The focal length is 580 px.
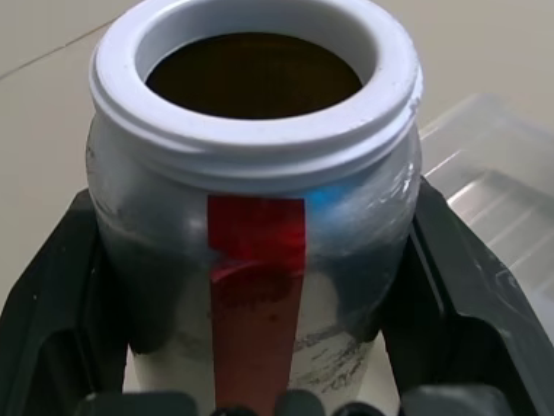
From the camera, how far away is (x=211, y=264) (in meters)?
0.07

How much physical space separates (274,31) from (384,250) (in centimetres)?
4.0

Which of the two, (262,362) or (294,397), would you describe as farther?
(262,362)

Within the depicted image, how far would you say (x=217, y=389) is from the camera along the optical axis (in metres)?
0.10

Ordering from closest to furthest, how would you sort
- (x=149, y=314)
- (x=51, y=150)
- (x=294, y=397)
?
1. (x=294, y=397)
2. (x=149, y=314)
3. (x=51, y=150)

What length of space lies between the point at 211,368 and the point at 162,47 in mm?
52

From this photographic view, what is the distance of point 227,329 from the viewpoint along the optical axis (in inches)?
3.31

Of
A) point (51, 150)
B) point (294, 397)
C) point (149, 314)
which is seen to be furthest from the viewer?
point (51, 150)

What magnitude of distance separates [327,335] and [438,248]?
0.071 ft

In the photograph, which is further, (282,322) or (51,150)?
(51,150)

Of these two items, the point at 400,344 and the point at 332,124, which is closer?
the point at 332,124

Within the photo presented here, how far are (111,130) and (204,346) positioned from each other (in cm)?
3.6

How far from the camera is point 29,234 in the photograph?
278 mm

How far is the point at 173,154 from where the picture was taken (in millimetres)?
68

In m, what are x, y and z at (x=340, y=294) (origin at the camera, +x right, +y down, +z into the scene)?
(0.009, 0.012, 0.085)

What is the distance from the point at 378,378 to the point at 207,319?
0.14 m

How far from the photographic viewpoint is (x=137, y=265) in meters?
0.08

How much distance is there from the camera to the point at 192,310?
0.271 ft

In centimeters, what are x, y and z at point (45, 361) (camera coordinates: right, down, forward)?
(-3.1, 2.1, 7.5)

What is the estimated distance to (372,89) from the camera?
74 mm

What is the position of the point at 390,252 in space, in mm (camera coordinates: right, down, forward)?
(16, 6, 87)

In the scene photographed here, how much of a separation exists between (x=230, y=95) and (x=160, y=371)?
0.05 m

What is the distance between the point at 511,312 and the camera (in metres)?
0.08
